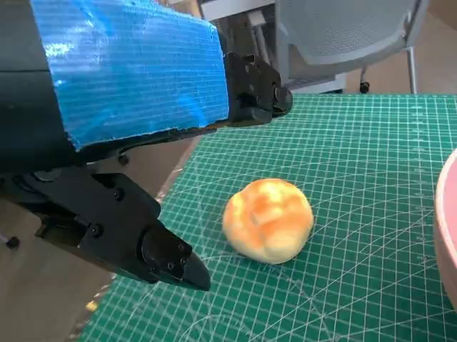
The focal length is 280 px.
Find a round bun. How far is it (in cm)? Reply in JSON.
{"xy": [268, 221], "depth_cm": 22.3}
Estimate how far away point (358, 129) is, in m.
0.330
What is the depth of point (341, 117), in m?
0.351
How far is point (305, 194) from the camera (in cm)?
28.7
